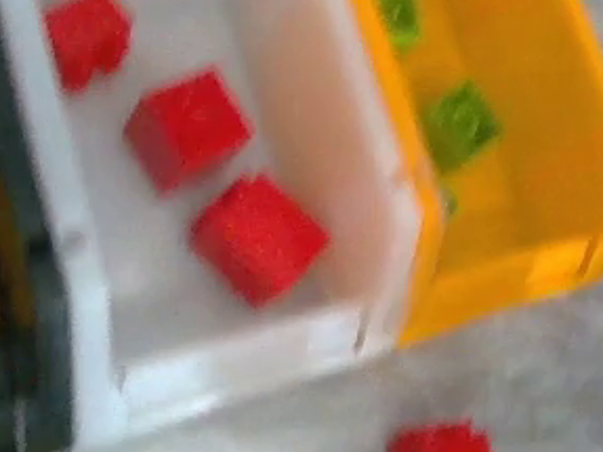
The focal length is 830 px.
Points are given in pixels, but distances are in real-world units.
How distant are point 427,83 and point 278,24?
0.100 metres

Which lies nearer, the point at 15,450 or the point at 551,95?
the point at 15,450

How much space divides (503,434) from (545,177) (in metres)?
0.121

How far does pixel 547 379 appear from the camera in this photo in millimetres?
386

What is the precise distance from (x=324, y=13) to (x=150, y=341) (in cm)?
13.8

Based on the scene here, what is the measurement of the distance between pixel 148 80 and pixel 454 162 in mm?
141

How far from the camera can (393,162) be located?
11.45 inches

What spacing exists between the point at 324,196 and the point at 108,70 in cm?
9.9

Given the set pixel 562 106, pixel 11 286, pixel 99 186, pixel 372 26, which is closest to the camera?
pixel 11 286

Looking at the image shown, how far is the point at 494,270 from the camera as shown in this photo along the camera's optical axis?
33.6cm

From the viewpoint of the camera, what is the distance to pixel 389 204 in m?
0.289

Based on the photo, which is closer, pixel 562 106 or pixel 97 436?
pixel 97 436

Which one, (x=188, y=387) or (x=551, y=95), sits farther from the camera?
(x=551, y=95)

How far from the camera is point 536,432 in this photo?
1.232 ft

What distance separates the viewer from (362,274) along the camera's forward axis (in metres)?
0.314

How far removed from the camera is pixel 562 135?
0.370 meters

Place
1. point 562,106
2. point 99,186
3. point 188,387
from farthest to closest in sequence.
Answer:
point 562,106
point 99,186
point 188,387

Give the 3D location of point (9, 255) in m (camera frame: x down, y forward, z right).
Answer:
(0.008, 0.252, -0.085)

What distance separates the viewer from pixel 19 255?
0.240 m

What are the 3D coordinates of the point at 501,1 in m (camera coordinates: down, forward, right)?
(-0.109, 0.387, 0.097)

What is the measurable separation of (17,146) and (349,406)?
0.568 ft

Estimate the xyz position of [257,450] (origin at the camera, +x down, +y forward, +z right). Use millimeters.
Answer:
(86, 325, -16)

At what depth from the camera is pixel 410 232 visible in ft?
0.948
